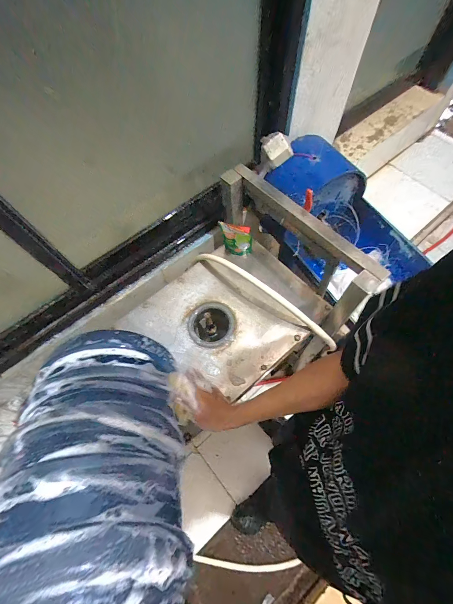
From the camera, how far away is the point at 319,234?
0.584 m

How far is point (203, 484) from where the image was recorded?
46.89 inches

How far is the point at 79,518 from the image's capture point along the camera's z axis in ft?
0.896

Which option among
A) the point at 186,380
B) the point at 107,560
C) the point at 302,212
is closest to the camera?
the point at 107,560

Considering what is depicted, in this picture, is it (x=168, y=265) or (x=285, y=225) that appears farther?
(x=168, y=265)

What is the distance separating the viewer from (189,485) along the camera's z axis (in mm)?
1181

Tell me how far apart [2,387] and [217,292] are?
63.1 cm

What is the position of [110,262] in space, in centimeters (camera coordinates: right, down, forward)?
(-32.3, -11.1, 75.7)

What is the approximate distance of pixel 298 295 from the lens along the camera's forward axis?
757mm

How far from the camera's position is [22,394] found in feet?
2.294

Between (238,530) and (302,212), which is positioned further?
(238,530)

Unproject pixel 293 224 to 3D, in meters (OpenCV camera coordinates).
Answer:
(0.159, -0.182, 0.643)

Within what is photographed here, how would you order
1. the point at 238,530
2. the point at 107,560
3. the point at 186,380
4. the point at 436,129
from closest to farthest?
the point at 107,560 → the point at 186,380 → the point at 238,530 → the point at 436,129

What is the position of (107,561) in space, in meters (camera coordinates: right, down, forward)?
(-0.111, 0.242, 0.254)

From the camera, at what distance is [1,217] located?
18.81 inches

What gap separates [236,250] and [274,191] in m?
0.216

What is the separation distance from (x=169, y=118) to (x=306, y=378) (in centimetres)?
89.7

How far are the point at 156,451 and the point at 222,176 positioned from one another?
2.001 ft

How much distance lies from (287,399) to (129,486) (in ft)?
0.869

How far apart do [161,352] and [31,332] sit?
17.31 inches

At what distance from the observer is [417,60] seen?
1.266 meters

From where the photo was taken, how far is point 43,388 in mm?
404

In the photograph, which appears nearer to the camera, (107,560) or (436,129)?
(107,560)
